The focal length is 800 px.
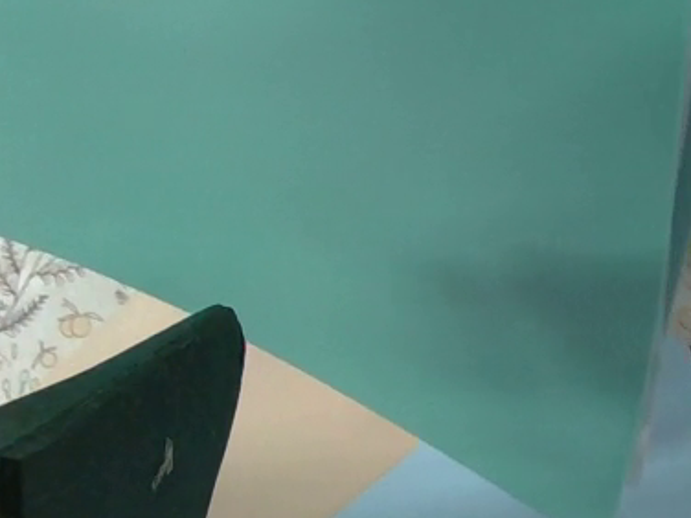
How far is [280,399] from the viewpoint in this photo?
0.34 m

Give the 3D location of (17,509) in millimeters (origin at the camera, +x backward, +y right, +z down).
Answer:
(-84, -31, 24)

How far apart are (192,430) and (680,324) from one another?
9.94 inches

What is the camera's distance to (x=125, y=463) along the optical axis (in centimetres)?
10.7

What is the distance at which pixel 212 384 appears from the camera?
0.14m

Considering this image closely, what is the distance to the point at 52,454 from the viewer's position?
0.09m

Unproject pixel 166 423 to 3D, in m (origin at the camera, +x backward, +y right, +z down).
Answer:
(-0.120, -0.025, 0.023)

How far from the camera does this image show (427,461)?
1.108ft

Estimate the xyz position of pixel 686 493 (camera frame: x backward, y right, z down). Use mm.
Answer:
(-322, 144, 100)

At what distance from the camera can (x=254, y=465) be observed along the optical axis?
346 millimetres

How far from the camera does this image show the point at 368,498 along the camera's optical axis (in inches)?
13.44

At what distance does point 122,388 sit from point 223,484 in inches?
10.04

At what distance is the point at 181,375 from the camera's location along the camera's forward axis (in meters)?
0.12

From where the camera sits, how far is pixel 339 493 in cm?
34.3
